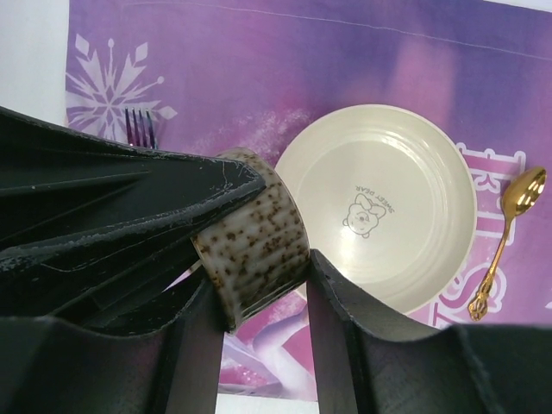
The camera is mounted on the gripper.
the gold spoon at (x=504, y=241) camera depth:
33.8 cm
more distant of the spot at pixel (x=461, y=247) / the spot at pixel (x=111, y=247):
the spot at pixel (x=461, y=247)
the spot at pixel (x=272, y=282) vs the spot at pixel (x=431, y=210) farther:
the spot at pixel (x=431, y=210)
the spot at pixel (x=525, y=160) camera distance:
33.6 cm
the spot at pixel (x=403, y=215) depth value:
33.0 cm
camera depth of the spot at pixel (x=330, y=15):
31.8 cm
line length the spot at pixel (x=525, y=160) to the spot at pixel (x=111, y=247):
39.1 cm
